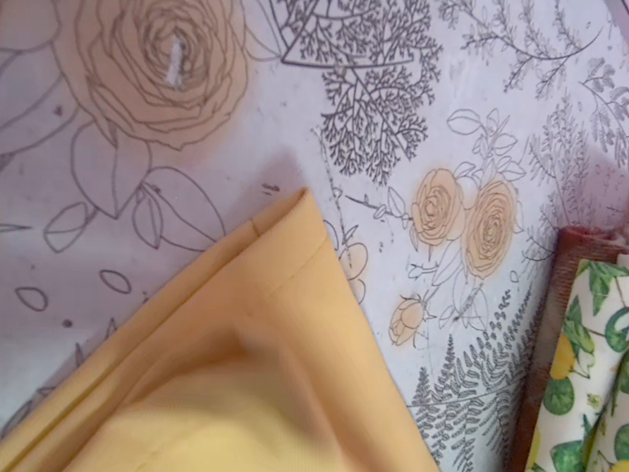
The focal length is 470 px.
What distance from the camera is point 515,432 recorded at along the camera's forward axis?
0.257 meters

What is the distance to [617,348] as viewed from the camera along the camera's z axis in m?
0.208

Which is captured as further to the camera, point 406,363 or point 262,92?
point 406,363

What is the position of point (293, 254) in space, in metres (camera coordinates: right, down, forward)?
(-0.006, 0.005, 0.130)

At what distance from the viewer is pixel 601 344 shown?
20.8cm

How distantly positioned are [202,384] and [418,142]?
0.320ft

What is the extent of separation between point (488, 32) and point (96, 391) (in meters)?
0.162

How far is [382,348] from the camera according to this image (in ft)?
0.546

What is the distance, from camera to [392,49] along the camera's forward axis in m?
0.141

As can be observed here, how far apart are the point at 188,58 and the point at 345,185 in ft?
0.183

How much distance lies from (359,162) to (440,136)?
39 mm

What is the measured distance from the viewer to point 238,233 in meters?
0.120

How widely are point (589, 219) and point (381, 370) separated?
179 mm

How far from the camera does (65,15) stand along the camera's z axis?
0.088 metres

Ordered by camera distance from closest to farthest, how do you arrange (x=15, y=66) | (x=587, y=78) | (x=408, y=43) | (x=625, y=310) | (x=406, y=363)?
(x=15, y=66) → (x=408, y=43) → (x=406, y=363) → (x=625, y=310) → (x=587, y=78)

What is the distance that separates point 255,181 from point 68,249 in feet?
0.147

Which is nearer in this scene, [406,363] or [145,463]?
[145,463]

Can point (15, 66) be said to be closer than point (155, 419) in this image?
Yes

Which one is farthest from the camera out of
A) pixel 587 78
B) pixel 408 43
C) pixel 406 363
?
pixel 587 78

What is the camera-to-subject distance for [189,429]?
0.115 metres

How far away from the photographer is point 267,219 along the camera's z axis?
0.409 feet

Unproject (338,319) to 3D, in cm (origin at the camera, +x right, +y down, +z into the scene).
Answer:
(0.7, 2.4, 14.2)

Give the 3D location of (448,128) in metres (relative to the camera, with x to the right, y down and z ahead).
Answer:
(0.047, -0.035, 0.166)
